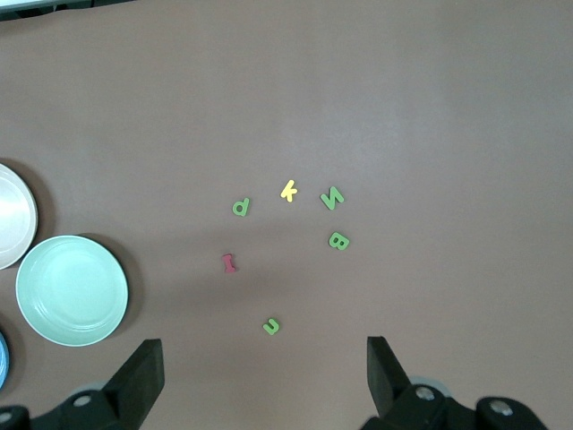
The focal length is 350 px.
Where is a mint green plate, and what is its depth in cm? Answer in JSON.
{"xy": [70, 279], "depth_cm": 61.9}
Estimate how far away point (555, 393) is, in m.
0.610
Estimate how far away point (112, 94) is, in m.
0.588
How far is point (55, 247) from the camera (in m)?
0.609
